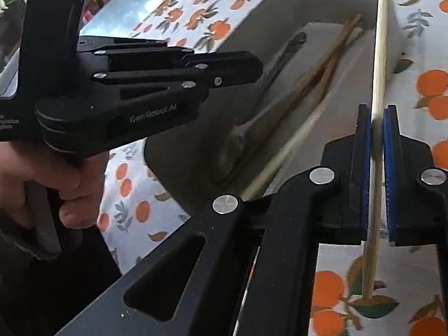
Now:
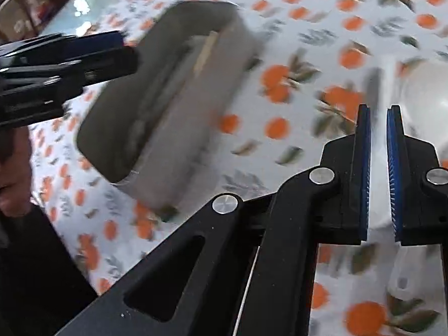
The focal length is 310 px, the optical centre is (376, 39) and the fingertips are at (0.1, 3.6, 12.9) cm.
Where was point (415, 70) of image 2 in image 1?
out of view
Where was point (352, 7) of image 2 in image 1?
out of view
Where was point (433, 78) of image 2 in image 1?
out of view
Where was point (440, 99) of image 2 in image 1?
out of view
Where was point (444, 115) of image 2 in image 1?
out of view
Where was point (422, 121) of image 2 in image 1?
out of view
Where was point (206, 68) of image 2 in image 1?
[357, 67]
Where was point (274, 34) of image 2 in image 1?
[422, 29]
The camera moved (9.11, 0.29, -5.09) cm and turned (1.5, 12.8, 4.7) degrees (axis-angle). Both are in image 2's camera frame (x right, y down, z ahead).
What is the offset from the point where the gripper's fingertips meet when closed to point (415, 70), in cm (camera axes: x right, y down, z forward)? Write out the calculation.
Match in image 1: out of view, so can't triangulate
Depth by eye ≈ 25.4 cm
Right of the camera = (x − centre x) × depth / focal length = (415 − 376) × 25.4 / 310 = 3.2 cm
Down from the camera = (y − centre y) × depth / focal length = (70 − 39) × 25.4 / 310 = 2.5 cm
Offset = (right, down, depth) − fingertips = (3.2, 2.5, 25.4) − (0.1, 3.6, 12.9) = (3.1, -1.1, 12.5) cm
Between the fingers? no
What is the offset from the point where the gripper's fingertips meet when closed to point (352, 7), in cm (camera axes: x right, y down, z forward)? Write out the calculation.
Match in image 1: out of view, so can't triangulate
Depth by eye ≈ 34.6 cm
Right of the camera = (x − centre x) × depth / focal length = (352 − 376) × 34.6 / 310 = -2.7 cm
Down from the camera = (y − centre y) × depth / focal length = (7 − 39) × 34.6 / 310 = -3.6 cm
Offset = (right, down, depth) − fingertips = (-2.7, -3.6, 34.6) − (0.1, 3.6, 12.9) = (-2.8, -7.2, 21.7) cm
Between the fingers? no
